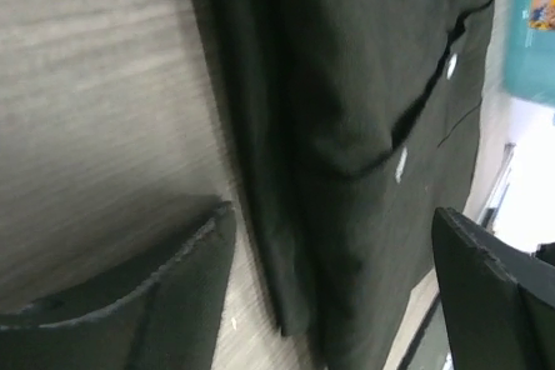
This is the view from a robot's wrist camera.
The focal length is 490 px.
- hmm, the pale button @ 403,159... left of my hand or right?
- Right
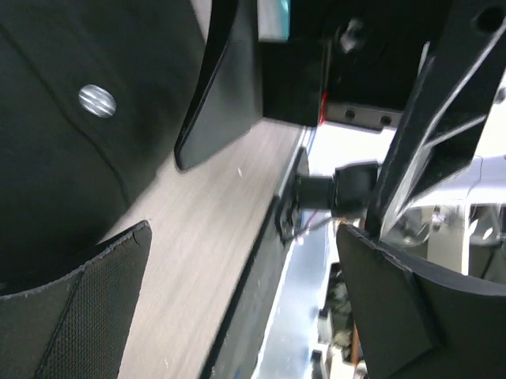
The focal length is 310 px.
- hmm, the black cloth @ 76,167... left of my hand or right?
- Left
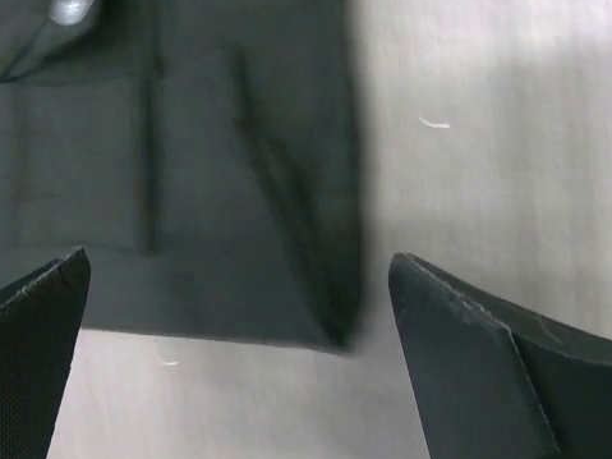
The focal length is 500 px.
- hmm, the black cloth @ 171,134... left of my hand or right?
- Left
